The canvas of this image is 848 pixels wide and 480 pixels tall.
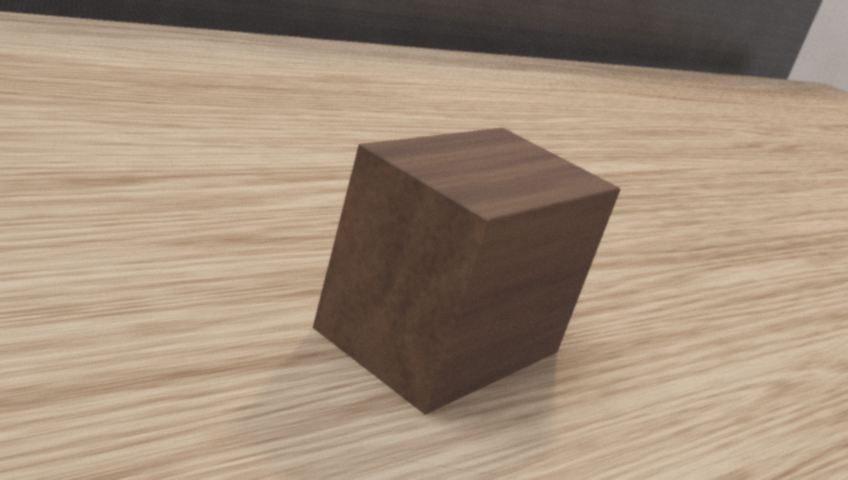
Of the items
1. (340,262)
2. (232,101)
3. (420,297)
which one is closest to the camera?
(420,297)

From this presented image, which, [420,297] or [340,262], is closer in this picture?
[420,297]

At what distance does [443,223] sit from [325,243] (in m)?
0.116

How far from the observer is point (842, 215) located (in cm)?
61.6

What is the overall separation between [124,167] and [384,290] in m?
0.159

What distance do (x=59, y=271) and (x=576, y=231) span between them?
6.77 inches

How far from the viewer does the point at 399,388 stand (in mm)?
289

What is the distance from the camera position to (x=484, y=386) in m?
0.307

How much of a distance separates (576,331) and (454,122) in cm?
23.9

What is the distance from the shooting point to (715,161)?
0.655 meters

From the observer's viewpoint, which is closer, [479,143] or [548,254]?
[548,254]

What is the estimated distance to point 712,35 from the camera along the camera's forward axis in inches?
41.16

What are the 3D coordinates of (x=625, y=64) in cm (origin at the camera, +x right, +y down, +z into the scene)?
(21.6, -18.8, 97.8)

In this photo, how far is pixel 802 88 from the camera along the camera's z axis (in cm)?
105.3

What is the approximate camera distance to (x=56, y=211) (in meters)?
0.337

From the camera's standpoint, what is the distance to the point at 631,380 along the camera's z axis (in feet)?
1.111

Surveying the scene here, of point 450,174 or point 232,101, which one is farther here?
point 232,101

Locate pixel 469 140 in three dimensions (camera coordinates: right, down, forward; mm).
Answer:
(16, -34, 316)

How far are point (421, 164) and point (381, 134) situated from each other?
0.772 ft

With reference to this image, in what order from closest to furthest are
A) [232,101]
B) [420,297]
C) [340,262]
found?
[420,297] → [340,262] → [232,101]

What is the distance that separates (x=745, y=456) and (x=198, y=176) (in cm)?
24.7

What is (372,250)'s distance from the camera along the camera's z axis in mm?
287

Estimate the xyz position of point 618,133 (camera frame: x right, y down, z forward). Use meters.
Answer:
(0.139, -0.076, 0.653)
